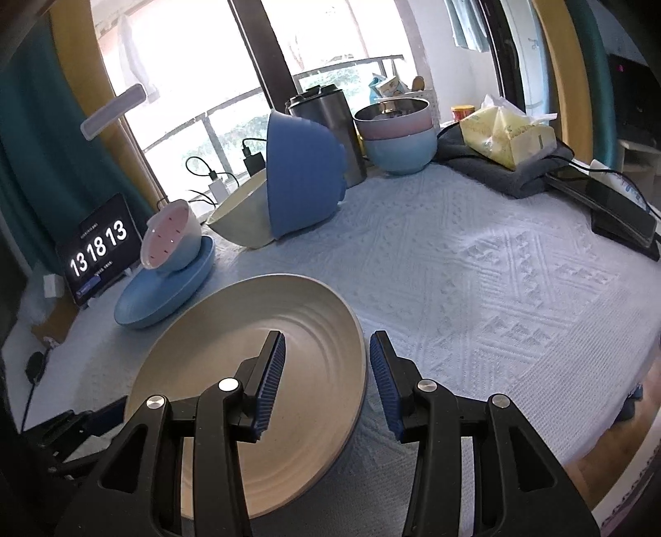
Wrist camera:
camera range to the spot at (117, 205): 416 mm
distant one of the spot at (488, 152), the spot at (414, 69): The spot at (414, 69)
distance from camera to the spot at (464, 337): 142 mm
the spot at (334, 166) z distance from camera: 254 mm
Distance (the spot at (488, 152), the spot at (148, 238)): 522 mm
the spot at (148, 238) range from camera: 341 mm
